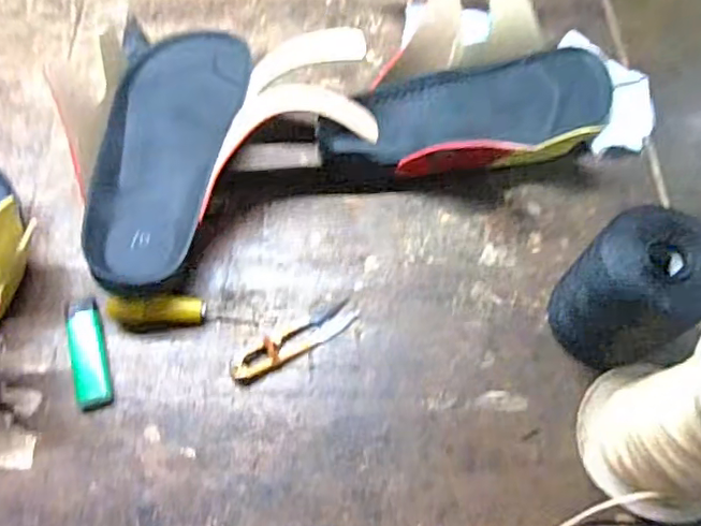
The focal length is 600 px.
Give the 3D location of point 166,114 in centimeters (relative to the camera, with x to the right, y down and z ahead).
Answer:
(-15.8, -12.8, 50.7)

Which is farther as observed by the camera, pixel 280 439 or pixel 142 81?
pixel 142 81

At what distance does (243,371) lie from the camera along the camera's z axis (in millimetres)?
426

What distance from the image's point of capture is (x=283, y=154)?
0.524 m

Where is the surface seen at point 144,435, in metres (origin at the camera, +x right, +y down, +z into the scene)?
(-0.144, 0.120, 0.409)

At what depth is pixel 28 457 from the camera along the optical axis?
0.399 meters

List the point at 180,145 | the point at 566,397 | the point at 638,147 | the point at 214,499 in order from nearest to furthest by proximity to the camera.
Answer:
the point at 214,499
the point at 566,397
the point at 180,145
the point at 638,147

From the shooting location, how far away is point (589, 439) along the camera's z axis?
42.1 cm

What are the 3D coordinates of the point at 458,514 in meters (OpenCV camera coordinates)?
(0.071, 0.166, 0.399)

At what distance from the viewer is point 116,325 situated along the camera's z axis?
0.444m

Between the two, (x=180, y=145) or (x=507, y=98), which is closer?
(x=180, y=145)

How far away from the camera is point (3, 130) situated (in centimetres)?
52.0

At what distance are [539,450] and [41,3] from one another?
61.6 centimetres

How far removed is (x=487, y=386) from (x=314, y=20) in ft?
1.300

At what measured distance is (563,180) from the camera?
531mm

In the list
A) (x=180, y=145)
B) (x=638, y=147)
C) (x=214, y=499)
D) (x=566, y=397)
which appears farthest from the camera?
(x=638, y=147)

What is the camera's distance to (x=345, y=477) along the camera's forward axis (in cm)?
40.7

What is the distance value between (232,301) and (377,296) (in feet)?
0.371

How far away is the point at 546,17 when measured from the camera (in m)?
0.632

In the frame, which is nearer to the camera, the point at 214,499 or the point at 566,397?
the point at 214,499

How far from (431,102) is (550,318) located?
21.5 centimetres

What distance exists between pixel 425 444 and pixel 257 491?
0.120 meters

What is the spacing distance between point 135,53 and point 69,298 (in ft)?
0.798
